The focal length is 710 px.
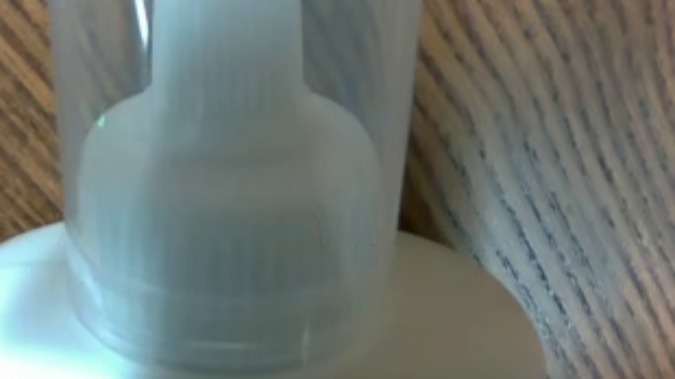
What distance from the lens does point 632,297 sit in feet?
0.328

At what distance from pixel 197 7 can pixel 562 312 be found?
6.4 cm

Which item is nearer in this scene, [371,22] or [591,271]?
[371,22]

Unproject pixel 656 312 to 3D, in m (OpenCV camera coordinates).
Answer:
(0.042, 0.016, 0.102)

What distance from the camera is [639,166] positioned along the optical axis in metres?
0.091

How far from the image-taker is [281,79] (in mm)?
72

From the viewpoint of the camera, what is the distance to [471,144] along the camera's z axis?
0.086 m

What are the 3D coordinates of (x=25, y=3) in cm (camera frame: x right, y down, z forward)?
(-3.3, -2.0, 7.0)

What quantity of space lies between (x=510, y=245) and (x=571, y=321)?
16mm

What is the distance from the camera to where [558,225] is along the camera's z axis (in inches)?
3.66

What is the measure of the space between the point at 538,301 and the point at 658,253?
1.6 cm

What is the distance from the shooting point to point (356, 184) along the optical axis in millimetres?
76

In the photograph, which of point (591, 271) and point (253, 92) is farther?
point (591, 271)

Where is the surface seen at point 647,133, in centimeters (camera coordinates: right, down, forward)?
(3.6, -0.7, 8.9)

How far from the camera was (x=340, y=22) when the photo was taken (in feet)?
0.236

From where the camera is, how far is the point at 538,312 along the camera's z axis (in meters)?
0.099

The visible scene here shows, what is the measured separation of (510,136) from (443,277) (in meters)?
0.019

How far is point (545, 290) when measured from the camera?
9.8 cm
